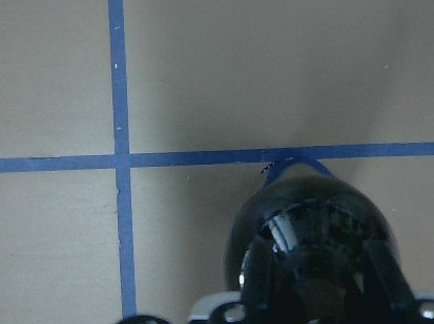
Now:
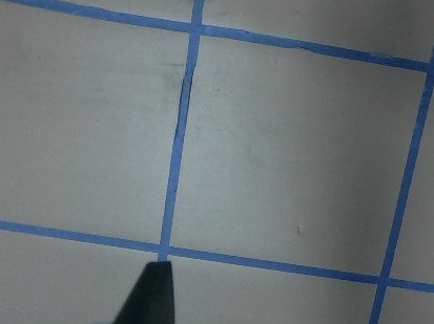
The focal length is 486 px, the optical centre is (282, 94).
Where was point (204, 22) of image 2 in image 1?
out of view
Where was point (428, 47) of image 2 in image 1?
[106, 132]
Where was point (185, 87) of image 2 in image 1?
out of view
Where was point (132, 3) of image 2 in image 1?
out of view
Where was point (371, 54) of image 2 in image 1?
[27, 158]
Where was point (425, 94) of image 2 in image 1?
[121, 198]
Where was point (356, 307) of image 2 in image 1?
out of view
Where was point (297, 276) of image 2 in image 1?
out of view
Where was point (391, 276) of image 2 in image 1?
out of view
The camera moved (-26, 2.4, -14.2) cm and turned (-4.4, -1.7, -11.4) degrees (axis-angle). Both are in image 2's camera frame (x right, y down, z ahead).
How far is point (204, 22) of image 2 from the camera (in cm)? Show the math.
In image 1: out of view, so can't triangulate
Estimated depth ~ 47.7 cm
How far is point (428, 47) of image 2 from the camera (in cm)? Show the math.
In image 1: (106, 132)
Lens distortion: small
Without the rotation = (106, 132) rotated by (4.4, 1.7, 11.4) degrees = (122, 61)
Shift in x = 122 - 428 = -306 px
Pixels from centre = 122 - 282 = -160 px
Depth = (focal length * move right - pixels from centre * move ahead) / shift = (486 * (-26) - (-160) * (-14.2)) / (-306) = (-12636 - 2272) / (-306) = -14908 / (-306) = 48.7 cm
